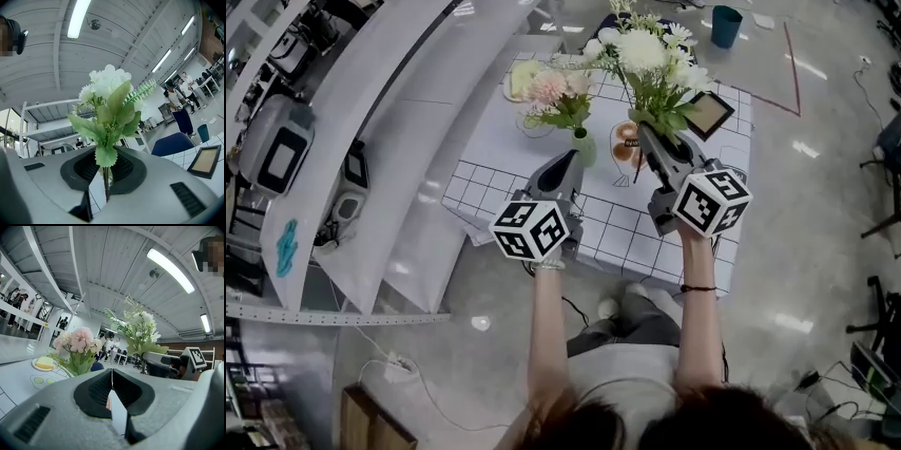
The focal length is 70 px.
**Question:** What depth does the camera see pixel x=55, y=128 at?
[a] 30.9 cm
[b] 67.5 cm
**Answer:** b

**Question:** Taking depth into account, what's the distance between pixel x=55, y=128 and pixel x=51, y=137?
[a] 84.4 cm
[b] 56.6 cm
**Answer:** b

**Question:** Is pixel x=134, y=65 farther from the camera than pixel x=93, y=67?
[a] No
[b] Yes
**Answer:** b

